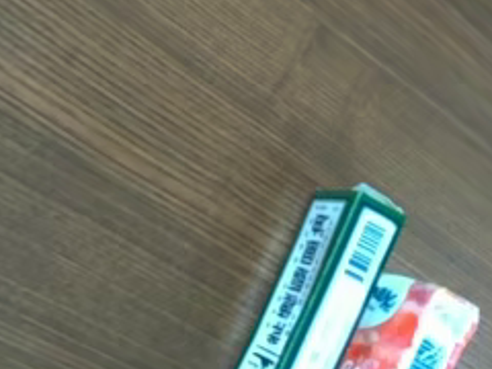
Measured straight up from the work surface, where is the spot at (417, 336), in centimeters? 5.2
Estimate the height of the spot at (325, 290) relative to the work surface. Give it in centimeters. 3.4
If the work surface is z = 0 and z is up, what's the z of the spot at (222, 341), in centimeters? 0.0
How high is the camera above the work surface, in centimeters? 23.6
